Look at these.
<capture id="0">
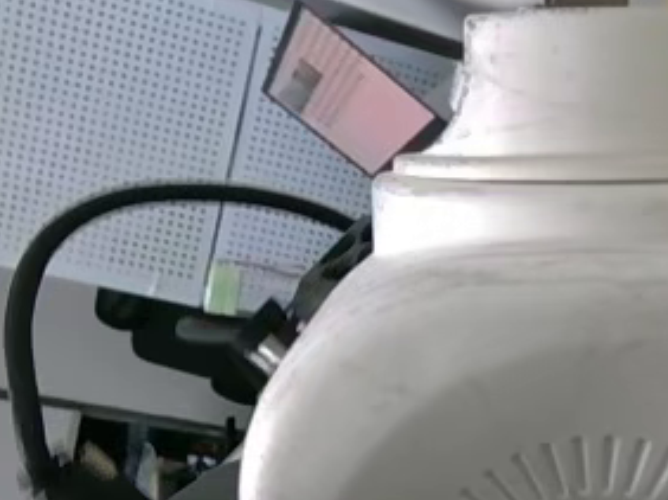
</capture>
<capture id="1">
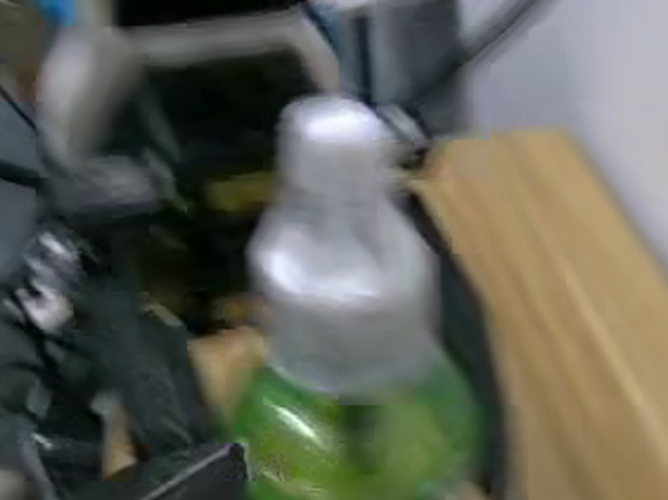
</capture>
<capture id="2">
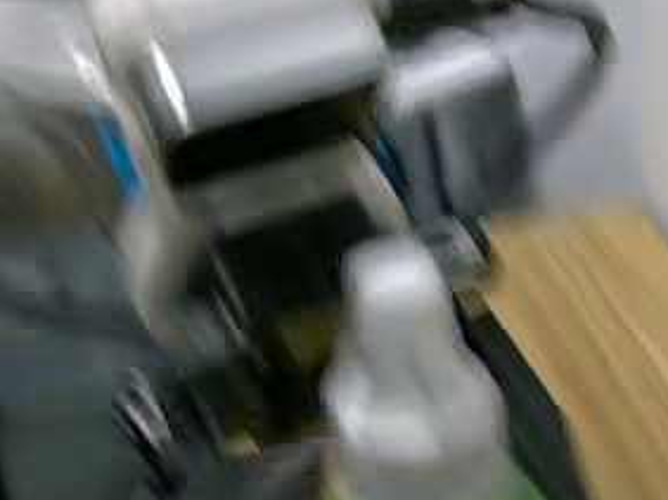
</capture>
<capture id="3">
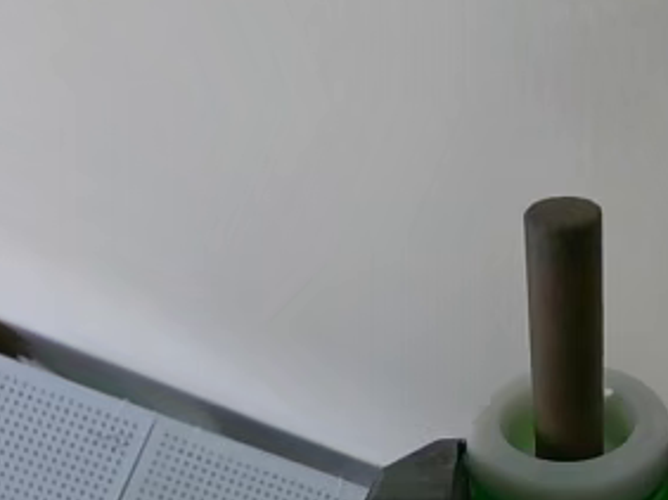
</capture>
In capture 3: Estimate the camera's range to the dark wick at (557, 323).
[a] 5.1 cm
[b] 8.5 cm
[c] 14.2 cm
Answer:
[b] 8.5 cm
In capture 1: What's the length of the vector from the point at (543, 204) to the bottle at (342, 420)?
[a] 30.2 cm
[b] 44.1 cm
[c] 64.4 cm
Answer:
[b] 44.1 cm
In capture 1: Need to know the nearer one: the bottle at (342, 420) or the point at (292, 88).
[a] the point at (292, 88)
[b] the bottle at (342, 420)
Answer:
[b] the bottle at (342, 420)
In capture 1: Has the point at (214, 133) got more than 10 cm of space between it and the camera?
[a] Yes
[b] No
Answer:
[a] Yes
